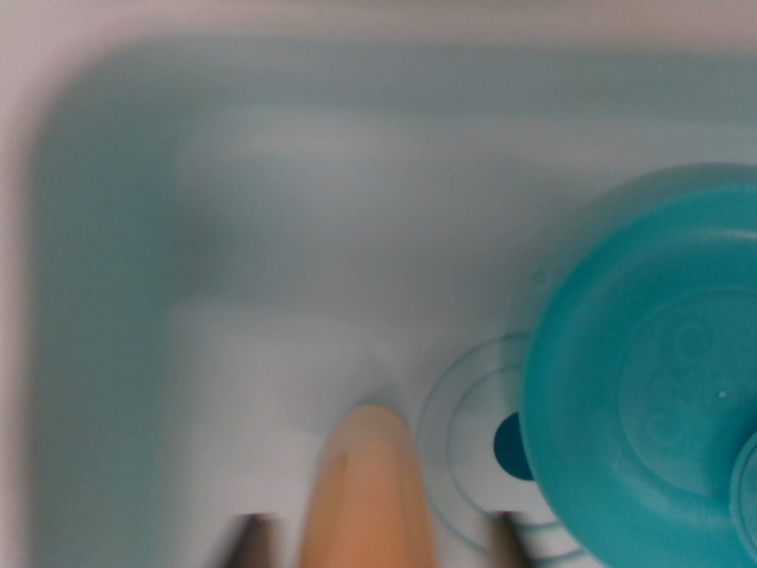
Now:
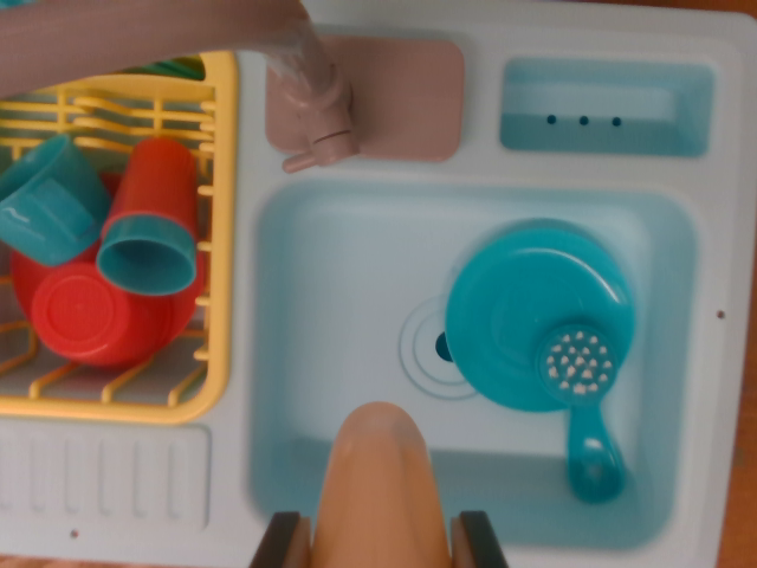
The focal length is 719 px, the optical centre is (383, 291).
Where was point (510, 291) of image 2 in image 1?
[667, 329]
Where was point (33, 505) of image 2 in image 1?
out of view
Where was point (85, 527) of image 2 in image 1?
out of view
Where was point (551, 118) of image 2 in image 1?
out of view
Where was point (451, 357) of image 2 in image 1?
[530, 472]
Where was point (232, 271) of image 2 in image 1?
out of view
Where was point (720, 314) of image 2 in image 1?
out of view
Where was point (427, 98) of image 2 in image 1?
out of view
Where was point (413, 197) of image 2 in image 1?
[449, 112]
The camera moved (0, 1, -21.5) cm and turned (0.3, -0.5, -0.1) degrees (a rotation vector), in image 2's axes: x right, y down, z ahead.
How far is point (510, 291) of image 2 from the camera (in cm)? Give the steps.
Match in image 1: (667, 329)
Lens distortion: small
Corrected for the turn = (667, 329) rotated by (-0.3, 0.5, 0.1) degrees = (674, 333)
Shift in x = 674 - 510 = 164 px
Pixels from centre = 674 - 383 = 291 px
Depth = (focal length · move right - pixels from centre · move ahead) / shift = (719 · 0 - 291 · (-21.5)) / 164 = (0 - (-6256.5)) / 164 = 6256.5 / 164 = 38.1 cm
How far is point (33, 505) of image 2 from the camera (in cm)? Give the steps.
Match in image 1: out of view, so can't triangulate
Estimated depth ≈ 34.6 cm
